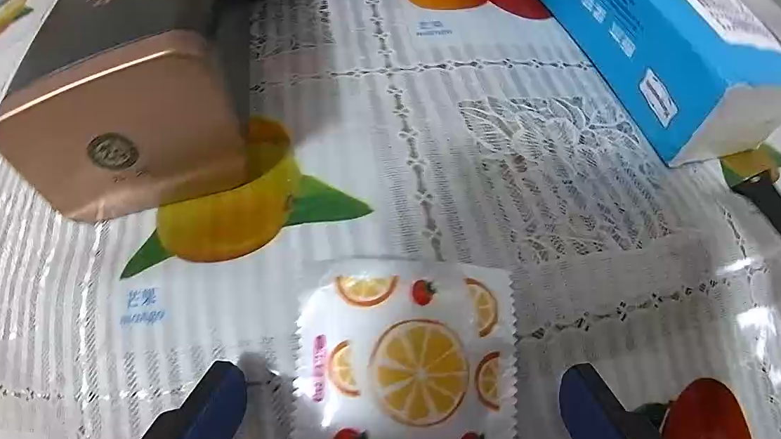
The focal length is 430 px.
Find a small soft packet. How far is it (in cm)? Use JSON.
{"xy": [405, 382], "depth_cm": 11.7}
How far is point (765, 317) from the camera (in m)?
0.130
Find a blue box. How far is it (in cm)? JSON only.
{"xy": [706, 81], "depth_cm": 11.7}
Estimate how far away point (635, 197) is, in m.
0.150
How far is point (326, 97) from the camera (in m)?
0.164
